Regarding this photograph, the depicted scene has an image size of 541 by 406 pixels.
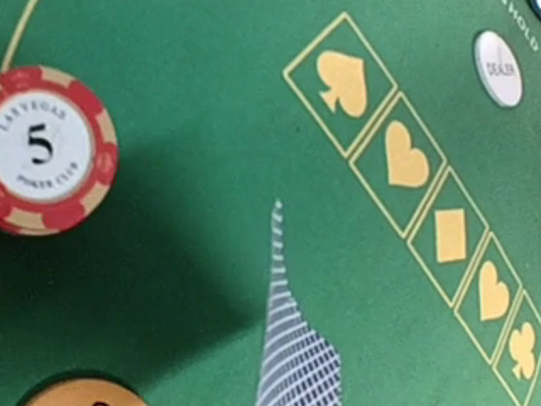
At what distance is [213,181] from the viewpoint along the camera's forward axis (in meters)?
0.189

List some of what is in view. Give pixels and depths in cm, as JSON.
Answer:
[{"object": "white dealer disc", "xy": [496, 70], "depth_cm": 31.5}]

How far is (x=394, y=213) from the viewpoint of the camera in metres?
0.241

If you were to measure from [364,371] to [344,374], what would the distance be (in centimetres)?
1.1

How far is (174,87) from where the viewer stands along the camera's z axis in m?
0.186

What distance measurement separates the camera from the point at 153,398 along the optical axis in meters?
0.162

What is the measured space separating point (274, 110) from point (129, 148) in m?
0.062

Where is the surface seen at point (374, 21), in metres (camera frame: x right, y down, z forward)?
(0.050, -0.086, 0.257)

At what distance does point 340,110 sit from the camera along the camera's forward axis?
231mm

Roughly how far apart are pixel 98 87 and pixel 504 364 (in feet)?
0.785

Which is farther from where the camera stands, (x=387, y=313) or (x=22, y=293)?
(x=387, y=313)

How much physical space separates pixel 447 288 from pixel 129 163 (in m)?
0.160

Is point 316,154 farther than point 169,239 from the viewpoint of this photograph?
Yes

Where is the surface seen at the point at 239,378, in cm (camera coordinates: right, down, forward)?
(-1.0, 5.8, 18.1)

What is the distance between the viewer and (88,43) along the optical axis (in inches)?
6.67

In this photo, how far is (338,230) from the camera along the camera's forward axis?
21.9 cm

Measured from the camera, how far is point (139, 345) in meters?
0.163

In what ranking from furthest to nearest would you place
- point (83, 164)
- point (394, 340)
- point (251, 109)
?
point (394, 340) → point (251, 109) → point (83, 164)
